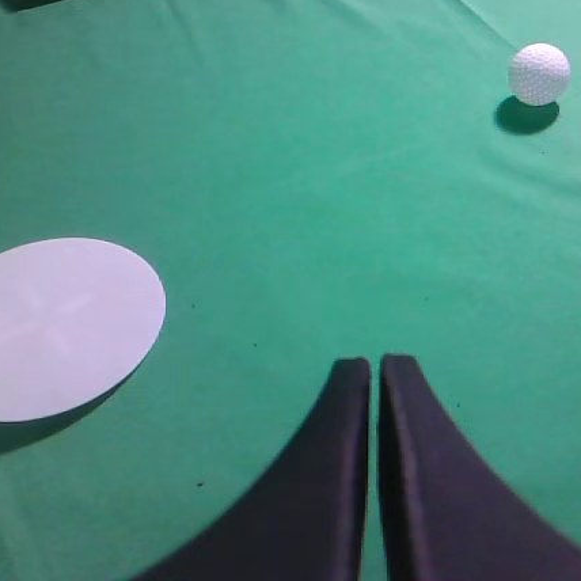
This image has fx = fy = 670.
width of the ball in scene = 3.9cm.
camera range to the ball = 43.3cm.
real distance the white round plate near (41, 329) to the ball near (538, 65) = 33.2cm.
